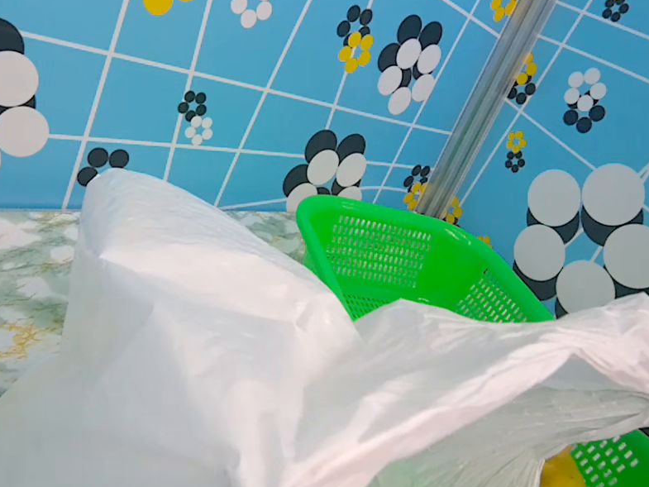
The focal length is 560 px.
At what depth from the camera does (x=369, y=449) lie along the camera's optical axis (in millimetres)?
109

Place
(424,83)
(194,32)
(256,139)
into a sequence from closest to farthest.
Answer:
1. (194,32)
2. (256,139)
3. (424,83)

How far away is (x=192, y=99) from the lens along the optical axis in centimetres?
64.2

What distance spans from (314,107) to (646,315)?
586mm

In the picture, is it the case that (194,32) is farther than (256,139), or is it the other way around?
(256,139)

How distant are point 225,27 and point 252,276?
20.29 inches

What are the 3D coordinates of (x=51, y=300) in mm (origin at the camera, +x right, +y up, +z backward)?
(-250, -48, -481)

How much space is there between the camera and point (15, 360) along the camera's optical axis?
1.375ft

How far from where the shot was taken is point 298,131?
2.503 feet

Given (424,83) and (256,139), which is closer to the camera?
(256,139)

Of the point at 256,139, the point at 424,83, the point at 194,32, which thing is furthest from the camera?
the point at 424,83

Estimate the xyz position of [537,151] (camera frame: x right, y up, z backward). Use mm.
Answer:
(308, 131, -874)

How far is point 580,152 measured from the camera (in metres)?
0.83

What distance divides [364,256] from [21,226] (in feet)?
1.28

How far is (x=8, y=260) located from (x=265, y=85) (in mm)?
362

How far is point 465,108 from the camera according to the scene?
0.93m

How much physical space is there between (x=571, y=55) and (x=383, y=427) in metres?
0.84

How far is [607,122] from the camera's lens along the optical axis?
804mm

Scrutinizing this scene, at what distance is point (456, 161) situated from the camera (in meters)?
0.95

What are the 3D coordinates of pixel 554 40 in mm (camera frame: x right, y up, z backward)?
(327, 281, -851)

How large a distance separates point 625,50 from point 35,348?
0.79 meters

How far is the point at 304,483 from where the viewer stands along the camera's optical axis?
99 millimetres
